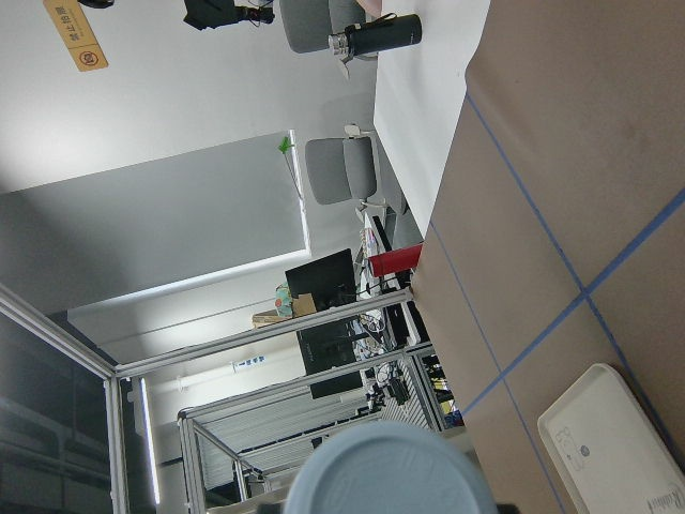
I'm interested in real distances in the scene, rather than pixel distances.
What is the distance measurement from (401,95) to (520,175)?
823 millimetres

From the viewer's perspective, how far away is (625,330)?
24.02 inches

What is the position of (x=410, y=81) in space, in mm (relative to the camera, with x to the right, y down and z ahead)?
(188, -489, 1395)

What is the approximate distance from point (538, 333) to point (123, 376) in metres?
1.140

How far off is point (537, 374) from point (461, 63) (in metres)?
0.665

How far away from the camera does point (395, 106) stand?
158.4cm

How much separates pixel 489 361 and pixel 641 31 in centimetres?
74.7

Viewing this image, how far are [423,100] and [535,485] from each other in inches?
37.95

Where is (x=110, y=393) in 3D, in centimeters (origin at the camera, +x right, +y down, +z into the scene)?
(-65.0, 38.5, 137.9)

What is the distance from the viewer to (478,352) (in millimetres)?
1125

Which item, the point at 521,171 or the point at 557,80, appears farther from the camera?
the point at 521,171

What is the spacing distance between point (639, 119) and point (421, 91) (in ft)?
2.932

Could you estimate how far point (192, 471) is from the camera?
186.7 centimetres

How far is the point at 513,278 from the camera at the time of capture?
2.850ft

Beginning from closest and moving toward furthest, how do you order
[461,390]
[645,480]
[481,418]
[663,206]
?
[663,206]
[645,480]
[481,418]
[461,390]

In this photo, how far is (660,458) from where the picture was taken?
597mm

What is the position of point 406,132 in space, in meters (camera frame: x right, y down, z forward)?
(0.194, -0.383, 1.540)

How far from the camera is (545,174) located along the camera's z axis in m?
0.693

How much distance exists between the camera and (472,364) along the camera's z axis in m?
1.184

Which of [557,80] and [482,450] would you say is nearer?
[557,80]

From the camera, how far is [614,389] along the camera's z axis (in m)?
0.654

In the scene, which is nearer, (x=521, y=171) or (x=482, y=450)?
(x=521, y=171)

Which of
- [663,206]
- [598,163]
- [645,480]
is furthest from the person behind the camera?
[645,480]
